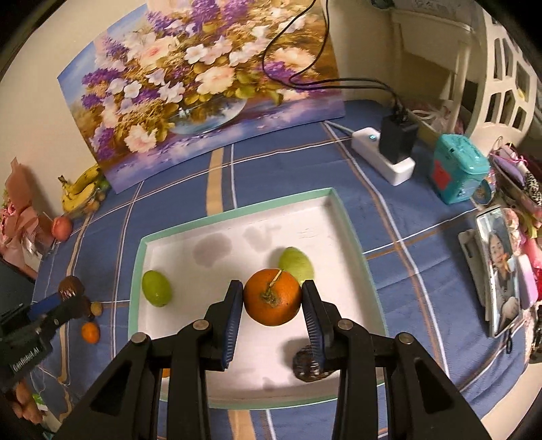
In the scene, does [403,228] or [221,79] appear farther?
[221,79]

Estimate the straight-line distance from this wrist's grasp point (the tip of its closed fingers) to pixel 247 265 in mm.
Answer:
129

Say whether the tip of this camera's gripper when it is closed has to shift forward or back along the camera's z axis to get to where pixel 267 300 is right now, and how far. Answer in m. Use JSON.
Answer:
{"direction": "back", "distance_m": 0.022}

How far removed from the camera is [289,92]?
1.126 ft

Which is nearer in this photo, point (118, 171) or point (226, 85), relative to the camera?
point (226, 85)

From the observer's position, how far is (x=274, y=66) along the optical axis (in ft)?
0.99

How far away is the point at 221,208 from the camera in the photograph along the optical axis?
0.31 metres

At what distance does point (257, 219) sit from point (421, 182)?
0.878ft

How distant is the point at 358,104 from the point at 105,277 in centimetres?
69.1

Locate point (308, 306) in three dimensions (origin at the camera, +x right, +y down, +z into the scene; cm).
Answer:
(1.9, 3.6, 9.6)

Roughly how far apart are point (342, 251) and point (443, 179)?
200 mm

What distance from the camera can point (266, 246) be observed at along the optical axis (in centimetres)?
26.4

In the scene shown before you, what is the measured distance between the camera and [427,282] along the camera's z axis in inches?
7.50

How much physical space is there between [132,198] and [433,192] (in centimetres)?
58.9

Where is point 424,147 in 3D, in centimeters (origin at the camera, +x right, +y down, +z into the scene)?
(30.6, -16.8, 30.2)

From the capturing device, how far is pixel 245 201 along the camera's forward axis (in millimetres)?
304

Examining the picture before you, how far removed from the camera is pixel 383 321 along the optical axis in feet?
0.53

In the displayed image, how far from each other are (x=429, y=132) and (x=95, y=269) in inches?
30.73

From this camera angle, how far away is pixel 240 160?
36.6cm

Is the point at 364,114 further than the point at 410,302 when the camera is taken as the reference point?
Yes

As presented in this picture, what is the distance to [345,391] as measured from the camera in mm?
44

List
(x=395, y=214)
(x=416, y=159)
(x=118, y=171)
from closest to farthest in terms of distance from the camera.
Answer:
(x=395, y=214)
(x=416, y=159)
(x=118, y=171)

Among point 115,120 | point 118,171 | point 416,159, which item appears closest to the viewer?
point 416,159

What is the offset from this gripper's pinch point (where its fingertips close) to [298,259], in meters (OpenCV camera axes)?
(0.028, -0.009, 0.079)

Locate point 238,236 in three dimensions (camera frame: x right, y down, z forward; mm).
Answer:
(-43, 6, 280)

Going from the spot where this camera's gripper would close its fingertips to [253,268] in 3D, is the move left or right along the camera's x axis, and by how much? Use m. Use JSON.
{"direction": "left", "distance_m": 0.021}
